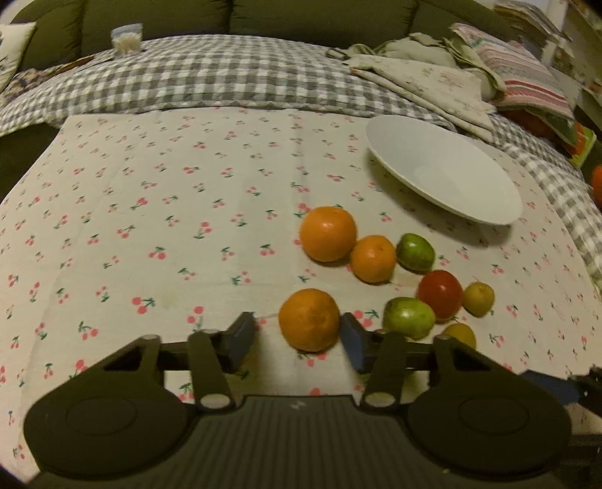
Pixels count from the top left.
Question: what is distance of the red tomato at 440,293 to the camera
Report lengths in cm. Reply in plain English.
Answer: The red tomato at 440,293 lies at roughly 17.1 centimetres from the camera.

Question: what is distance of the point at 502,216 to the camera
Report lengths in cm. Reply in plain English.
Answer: The point at 502,216 lies at roughly 23.9 centimetres from the camera.

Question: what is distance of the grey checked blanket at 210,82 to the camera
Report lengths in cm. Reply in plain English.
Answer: The grey checked blanket at 210,82 lies at roughly 35.0 centimetres from the camera.

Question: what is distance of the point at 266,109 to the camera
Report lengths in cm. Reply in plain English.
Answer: The point at 266,109 lies at roughly 37.2 centimetres from the camera.

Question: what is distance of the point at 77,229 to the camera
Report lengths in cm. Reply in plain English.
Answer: The point at 77,229 lies at roughly 19.7 centimetres from the camera.

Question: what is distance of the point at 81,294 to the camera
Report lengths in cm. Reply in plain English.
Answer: The point at 81,294 lies at roughly 16.1 centimetres from the camera.

